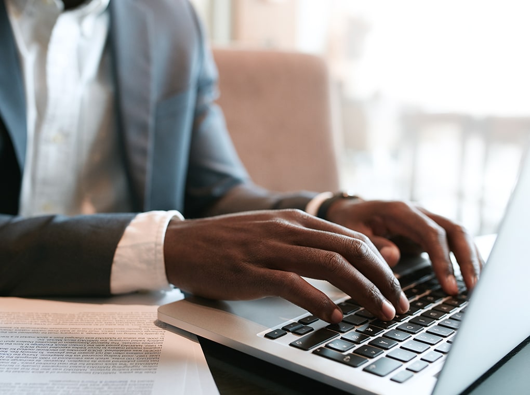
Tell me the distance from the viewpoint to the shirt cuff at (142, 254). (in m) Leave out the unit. 0.663
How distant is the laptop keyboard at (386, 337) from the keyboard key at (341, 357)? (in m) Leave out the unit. 0.049
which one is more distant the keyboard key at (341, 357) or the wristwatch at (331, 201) wristwatch
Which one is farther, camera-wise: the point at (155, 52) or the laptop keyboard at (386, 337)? point at (155, 52)
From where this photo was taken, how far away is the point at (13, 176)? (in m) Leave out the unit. 0.887
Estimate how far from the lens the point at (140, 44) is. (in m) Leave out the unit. 1.012
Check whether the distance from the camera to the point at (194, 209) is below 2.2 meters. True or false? True
